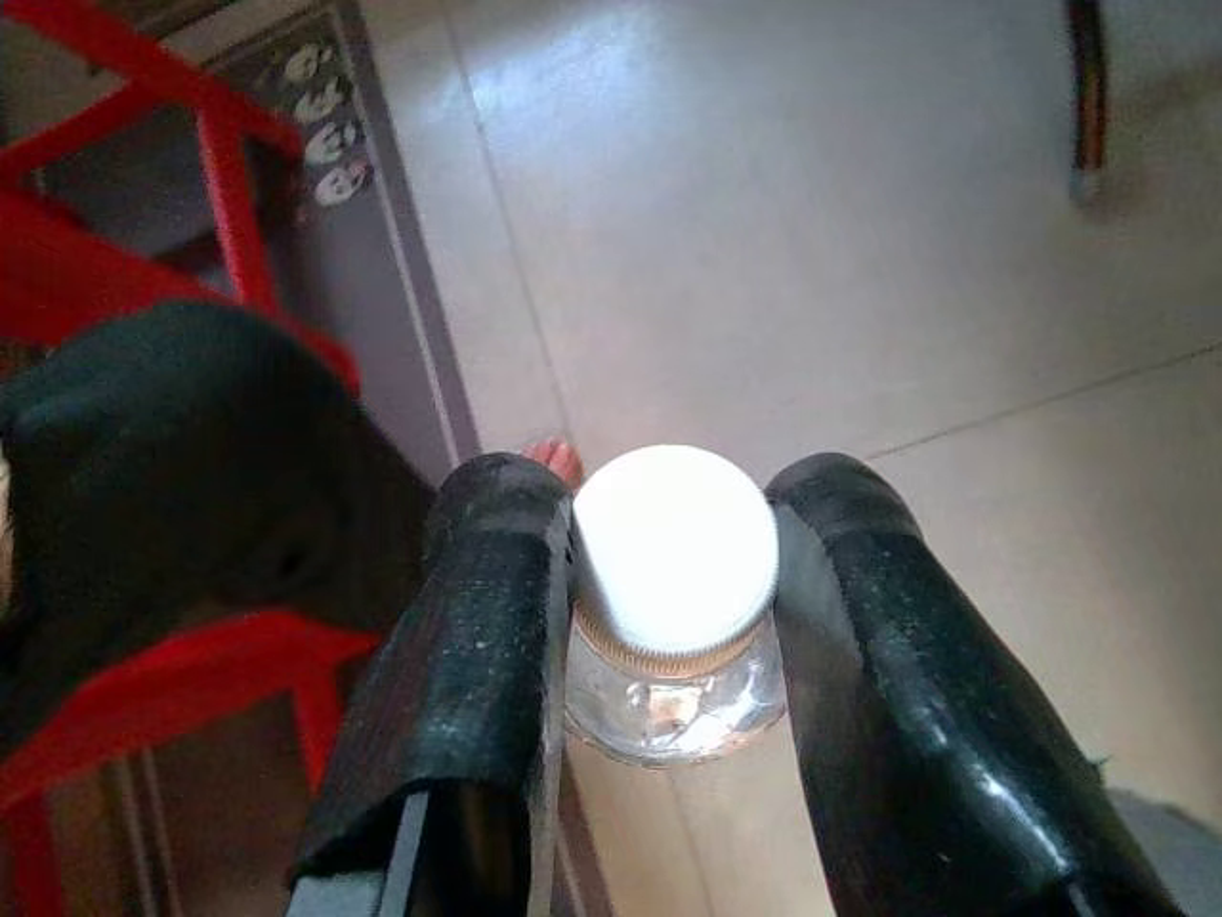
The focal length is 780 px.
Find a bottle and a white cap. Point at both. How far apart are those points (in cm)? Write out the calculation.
Bottle: pixel (676, 679), depth ~ 9.2 cm
White cap: pixel (676, 530), depth ~ 9.0 cm
Difference across the image ~ 1.8 cm
Depth difference = 9.2 - 9.0 = 0.2 cm
Distance = sqrt(difference across the image**2 + depth difference**2) = sqrt(1.8**2 + 0.2**2) = 1.8 cm
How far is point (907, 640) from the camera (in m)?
0.061
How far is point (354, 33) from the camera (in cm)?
85.9
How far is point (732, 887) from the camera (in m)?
0.657
